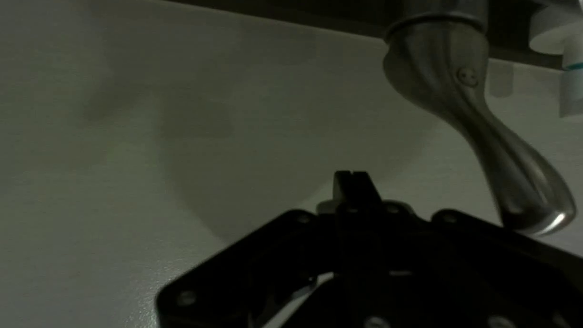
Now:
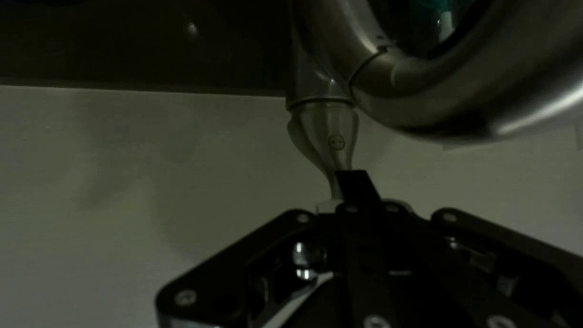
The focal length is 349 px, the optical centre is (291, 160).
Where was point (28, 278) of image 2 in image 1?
[25, 220]
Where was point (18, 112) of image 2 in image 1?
[20, 12]
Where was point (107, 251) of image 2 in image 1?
[123, 199]
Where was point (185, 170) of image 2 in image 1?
[222, 111]
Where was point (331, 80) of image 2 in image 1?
out of view
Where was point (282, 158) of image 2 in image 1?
[340, 108]
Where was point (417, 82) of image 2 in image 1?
moved
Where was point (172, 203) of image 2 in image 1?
[204, 148]
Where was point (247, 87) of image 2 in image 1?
[308, 14]
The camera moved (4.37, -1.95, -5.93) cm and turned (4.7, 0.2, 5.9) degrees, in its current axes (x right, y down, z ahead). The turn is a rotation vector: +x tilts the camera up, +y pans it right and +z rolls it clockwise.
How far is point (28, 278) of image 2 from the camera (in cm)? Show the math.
Same point in image 1: (25, 220)
Lens distortion: small
Corrected for the turn = (25, 220) rotated by (-4.7, -0.2, -5.9) degrees = (27, 278)
Shift in x = 27 - 28 = -1 px, too small to triangulate
Depth by eye: about 29.0 cm
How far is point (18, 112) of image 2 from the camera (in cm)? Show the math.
Same point in image 1: (20, 12)
Lens distortion: small
Corrected for the turn = (20, 12) rotated by (-4.7, -0.2, -5.9) degrees = (13, 72)
Shift in y = 72 - 112 = -40 px
Pixels from centre = 72 - 160 = -88 px
Depth = (focal length * move down - pixels from centre * move ahead) / shift = (349 * (-1.95) - (-88) * (-5.93)) / (-40) = (-680.55 - 521.84) / (-40) = -1202.39 / (-40) = 30.1 cm
